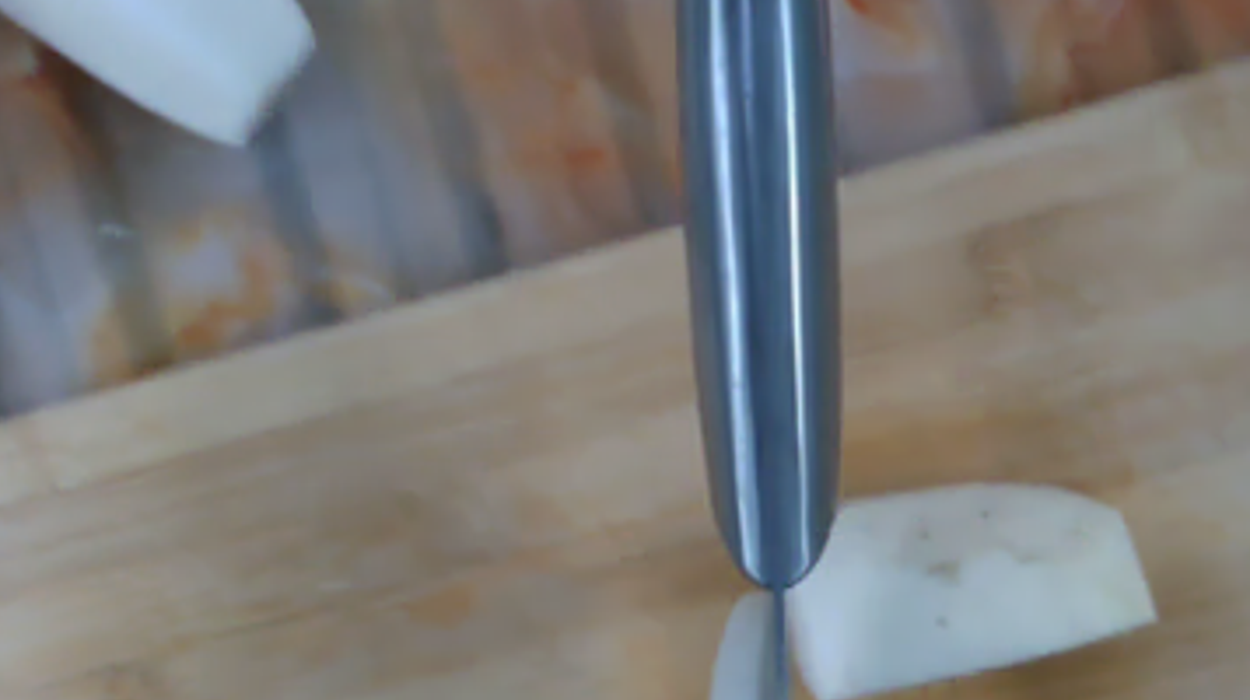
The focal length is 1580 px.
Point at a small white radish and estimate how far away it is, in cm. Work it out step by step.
Pixel: (978, 575)
Edges: (945, 490), (982, 668)
Size in pixels = √((982 − 945)² + (668 − 490)²) = 182 px
Physical size ≈ 3.7 cm
Distance = focal length × physical size ÷ size in pixels = 1580 × 3.7 ÷ 182 = 32.1 cm
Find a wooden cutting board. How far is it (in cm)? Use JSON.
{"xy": [341, 586], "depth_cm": 34.4}
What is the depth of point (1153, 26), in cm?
35.0
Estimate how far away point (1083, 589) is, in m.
0.314
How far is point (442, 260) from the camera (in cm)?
35.8
